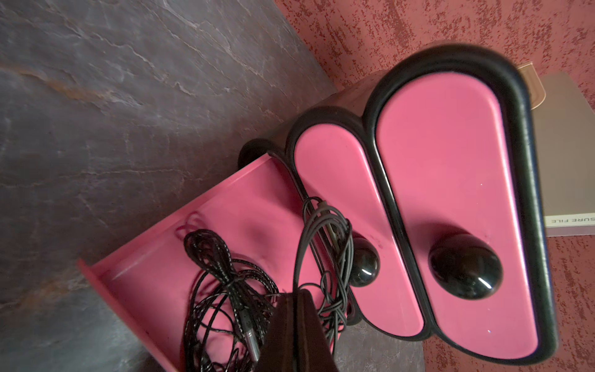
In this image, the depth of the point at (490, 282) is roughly 9.9 cm.
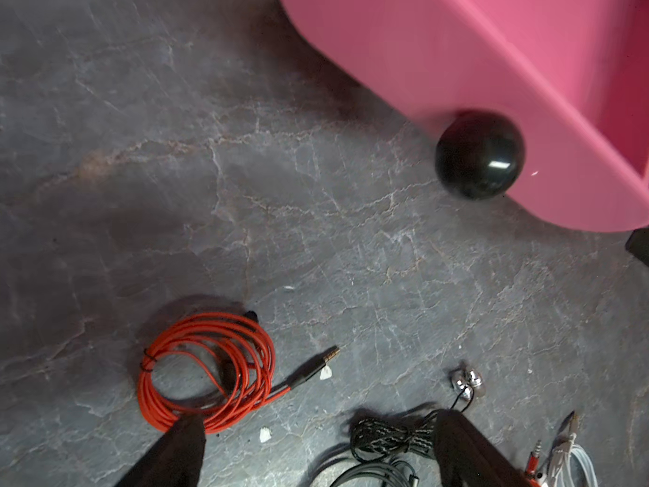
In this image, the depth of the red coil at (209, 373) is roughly 16.8 cm.
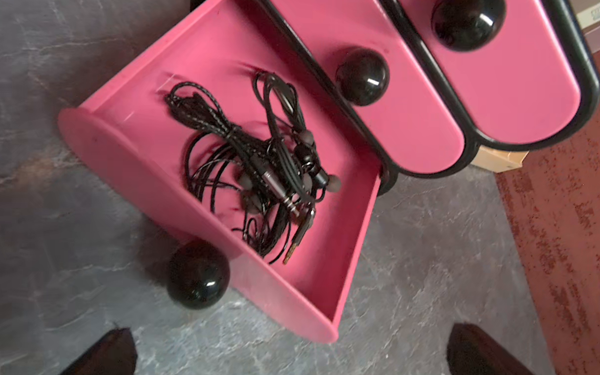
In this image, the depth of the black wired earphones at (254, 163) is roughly 19.7 cm.
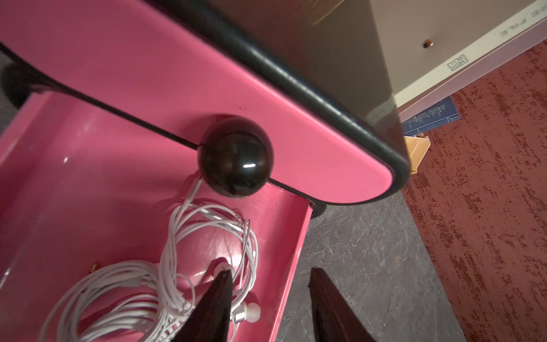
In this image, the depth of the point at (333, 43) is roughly 9.0 cm.
